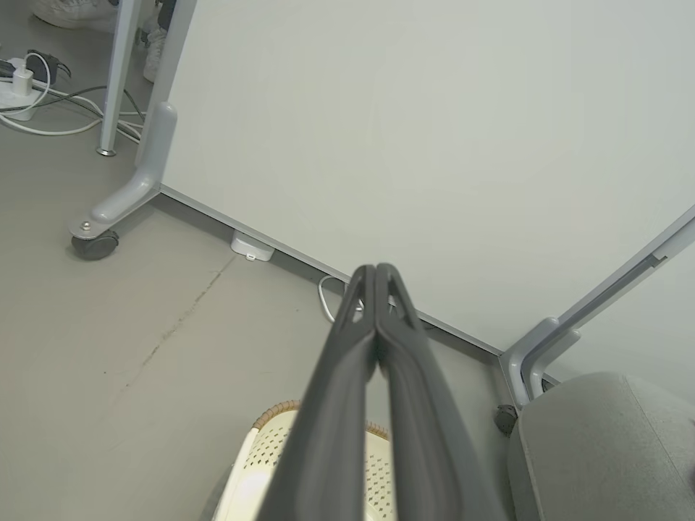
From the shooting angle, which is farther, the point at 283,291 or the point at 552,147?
the point at 283,291

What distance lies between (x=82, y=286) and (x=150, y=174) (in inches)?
9.76

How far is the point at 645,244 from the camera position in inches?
26.88

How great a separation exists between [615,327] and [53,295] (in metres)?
1.158

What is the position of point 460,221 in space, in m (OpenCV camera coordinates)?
(0.237, -0.081, 0.714)

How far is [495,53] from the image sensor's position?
1.760ft

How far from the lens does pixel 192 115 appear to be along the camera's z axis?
2.200 feet

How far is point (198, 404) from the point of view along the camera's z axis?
22.14 inches

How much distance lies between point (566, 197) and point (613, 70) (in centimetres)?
23.3

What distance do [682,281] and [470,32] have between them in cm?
73.2

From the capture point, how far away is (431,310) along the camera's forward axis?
859 millimetres

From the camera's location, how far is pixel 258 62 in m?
0.601

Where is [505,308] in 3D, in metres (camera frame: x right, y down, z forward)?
(0.387, 0.118, 0.829)

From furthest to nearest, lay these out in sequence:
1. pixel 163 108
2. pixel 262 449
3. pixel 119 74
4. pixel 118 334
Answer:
pixel 119 74 → pixel 163 108 → pixel 118 334 → pixel 262 449

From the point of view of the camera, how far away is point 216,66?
0.615 m

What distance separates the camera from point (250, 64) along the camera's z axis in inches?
23.85

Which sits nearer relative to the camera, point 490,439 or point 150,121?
point 150,121

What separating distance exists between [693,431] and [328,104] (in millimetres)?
801

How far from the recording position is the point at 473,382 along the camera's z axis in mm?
897

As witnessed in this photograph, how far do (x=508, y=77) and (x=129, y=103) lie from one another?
1076 mm

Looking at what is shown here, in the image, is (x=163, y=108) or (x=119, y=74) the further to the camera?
(x=119, y=74)

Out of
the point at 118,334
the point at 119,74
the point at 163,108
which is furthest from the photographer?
the point at 119,74

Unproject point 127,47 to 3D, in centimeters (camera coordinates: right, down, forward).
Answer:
(-45.5, -44.4, 75.0)
